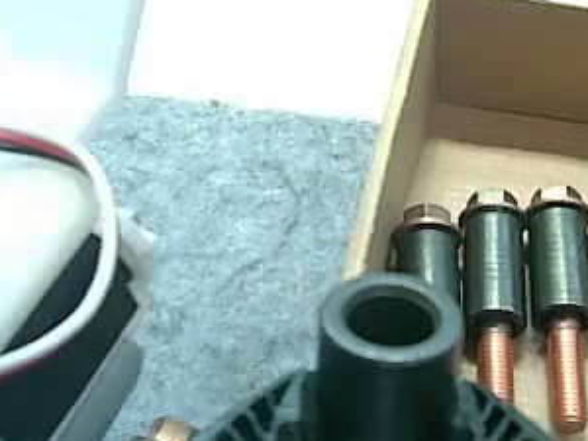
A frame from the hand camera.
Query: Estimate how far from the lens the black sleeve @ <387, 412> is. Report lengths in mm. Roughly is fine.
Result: 107
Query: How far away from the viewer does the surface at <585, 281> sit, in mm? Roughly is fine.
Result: 237
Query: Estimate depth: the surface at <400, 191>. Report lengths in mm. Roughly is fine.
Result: 255
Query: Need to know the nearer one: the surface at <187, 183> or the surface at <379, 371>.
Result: surface at <379, 371>
